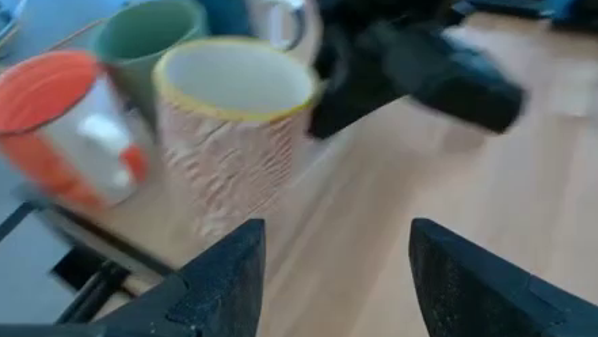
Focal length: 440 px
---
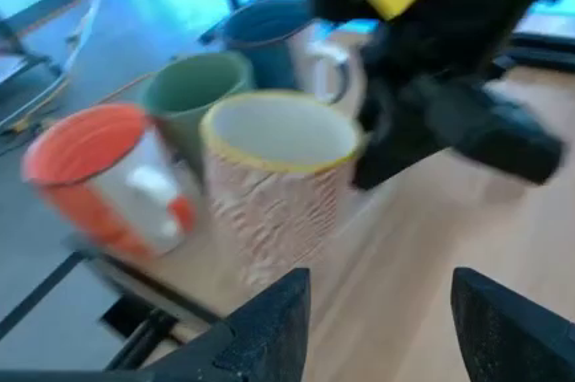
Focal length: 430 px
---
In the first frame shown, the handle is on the left.
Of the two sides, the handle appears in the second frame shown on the left.
